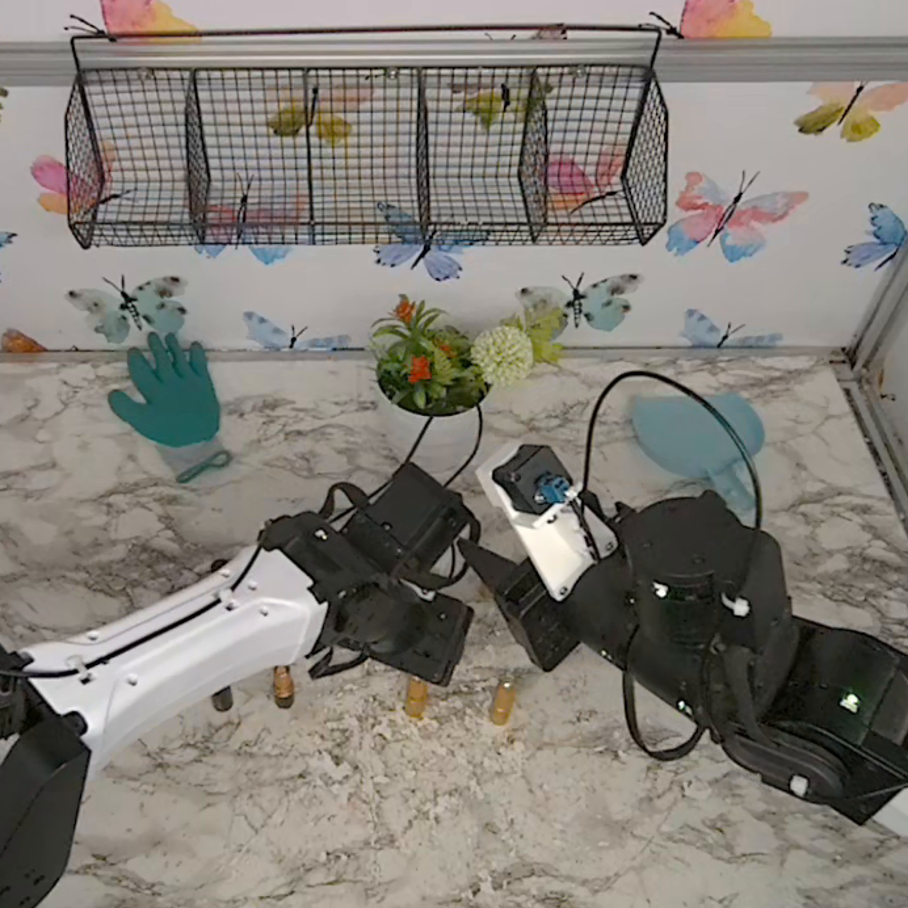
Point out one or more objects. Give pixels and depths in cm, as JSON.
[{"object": "artificial flower plant", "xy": [424, 362], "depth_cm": 100.1}]
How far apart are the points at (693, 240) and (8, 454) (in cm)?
83.7
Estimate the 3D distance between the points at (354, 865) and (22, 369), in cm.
72.8
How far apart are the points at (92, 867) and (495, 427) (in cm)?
63.6
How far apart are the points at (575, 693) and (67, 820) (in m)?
0.594
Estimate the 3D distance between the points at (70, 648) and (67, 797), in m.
0.073
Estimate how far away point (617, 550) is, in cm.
60.9
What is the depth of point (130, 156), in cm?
101.6
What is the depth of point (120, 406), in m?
1.188
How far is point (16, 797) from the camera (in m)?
0.444
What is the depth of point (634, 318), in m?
1.236
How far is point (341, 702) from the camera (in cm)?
94.3
